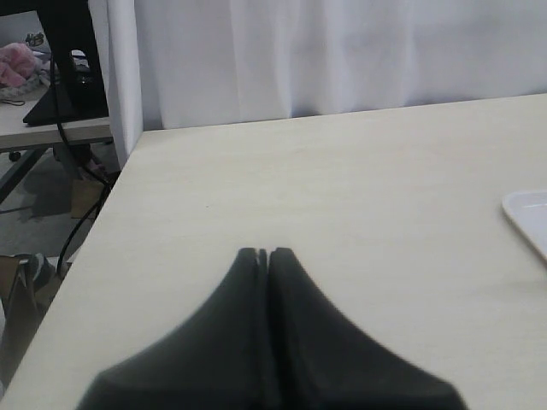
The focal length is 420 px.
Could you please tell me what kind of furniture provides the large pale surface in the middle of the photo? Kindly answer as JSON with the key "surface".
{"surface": "table"}
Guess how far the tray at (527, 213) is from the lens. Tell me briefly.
The distance from the camera to the tray at (527, 213) is 42.9 centimetres.
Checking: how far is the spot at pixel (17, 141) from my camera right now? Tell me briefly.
The spot at pixel (17, 141) is at a depth of 73.4 centimetres.
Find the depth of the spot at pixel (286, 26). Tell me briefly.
From where the picture was taken, the spot at pixel (286, 26) is about 59.9 centimetres away.
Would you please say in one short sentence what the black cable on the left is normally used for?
It is normally used to carry electrical power or data.
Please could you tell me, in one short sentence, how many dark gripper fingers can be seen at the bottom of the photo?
There are two dark gripper fingers.
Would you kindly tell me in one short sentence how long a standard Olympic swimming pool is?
A standard Olympic swimming pool is 50 metres long.
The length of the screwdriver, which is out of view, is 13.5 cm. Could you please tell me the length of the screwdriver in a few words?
It is 13.5 cm.
